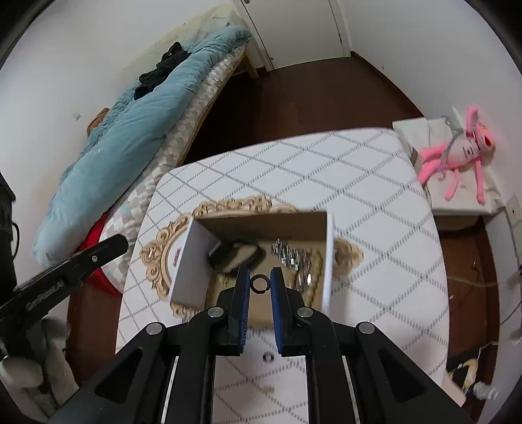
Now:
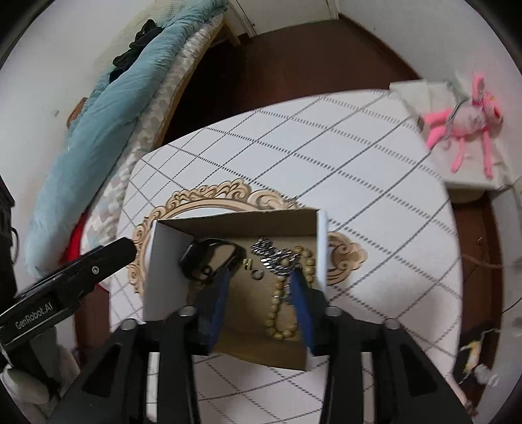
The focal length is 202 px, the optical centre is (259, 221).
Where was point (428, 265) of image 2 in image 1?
[416, 264]
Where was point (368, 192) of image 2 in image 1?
[367, 209]
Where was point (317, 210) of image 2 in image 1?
[326, 213]
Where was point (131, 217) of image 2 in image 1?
[156, 221]
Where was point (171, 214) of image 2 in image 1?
hidden
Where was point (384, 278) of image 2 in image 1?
[379, 274]
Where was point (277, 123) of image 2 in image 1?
[294, 153]
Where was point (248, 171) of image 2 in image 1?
[269, 189]
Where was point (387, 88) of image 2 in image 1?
[390, 126]
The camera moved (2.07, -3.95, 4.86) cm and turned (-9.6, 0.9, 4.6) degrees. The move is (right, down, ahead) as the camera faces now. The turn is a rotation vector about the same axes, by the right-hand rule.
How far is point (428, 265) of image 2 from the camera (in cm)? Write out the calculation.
Same point in image 1: (416, 264)
Lens distortion: too large to triangulate
Depth by eye ≈ 14.8 cm
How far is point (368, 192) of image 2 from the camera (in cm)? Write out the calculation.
Same point in image 1: (367, 209)
Lens distortion: too large to triangulate
Depth by eye ≈ 19.6 cm
